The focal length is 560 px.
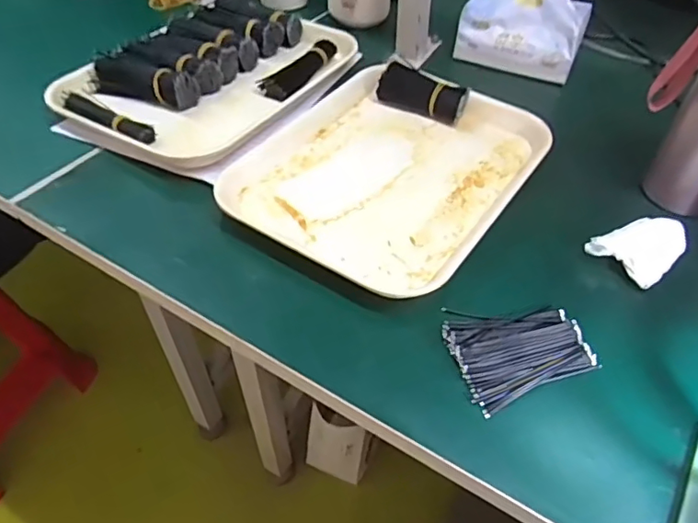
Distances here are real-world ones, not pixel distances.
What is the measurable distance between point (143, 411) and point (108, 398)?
76mm

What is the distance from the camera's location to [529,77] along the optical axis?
2.231ft

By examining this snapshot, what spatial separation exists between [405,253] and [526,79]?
1.103 ft

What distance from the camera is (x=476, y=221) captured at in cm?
50.5

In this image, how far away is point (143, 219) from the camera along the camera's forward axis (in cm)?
51.9

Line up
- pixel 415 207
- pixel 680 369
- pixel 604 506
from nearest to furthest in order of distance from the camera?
pixel 604 506
pixel 680 369
pixel 415 207

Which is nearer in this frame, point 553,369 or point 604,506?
point 604,506

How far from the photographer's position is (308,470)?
3.627 ft

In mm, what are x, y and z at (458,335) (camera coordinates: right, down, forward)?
(84, 57, 416)

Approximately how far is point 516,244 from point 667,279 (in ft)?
0.438

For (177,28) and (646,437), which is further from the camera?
(177,28)

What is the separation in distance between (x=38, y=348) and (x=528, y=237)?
0.988 m

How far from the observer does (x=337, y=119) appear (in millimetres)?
618

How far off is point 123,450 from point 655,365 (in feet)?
3.474

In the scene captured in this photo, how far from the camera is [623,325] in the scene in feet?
1.439

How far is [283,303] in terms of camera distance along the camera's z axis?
1.465 ft

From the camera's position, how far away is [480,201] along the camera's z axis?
528 millimetres

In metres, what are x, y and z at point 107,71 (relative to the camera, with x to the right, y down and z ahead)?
(-0.261, -0.205, 0.641)

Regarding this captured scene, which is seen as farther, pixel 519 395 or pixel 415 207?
pixel 415 207

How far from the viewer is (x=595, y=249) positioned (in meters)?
0.469

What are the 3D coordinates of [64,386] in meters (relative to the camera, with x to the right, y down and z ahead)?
(-0.583, 0.262, 1.181)

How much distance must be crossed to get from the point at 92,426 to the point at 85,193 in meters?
0.796

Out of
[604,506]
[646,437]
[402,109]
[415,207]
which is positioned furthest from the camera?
[402,109]
